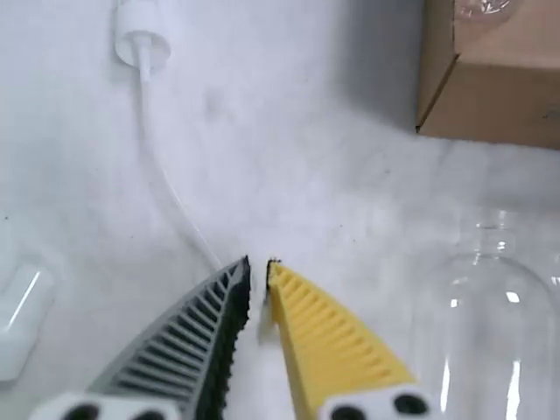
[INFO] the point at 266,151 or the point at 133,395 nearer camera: point at 133,395
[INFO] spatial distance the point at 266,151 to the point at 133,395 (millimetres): 126
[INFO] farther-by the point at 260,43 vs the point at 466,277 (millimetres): 43
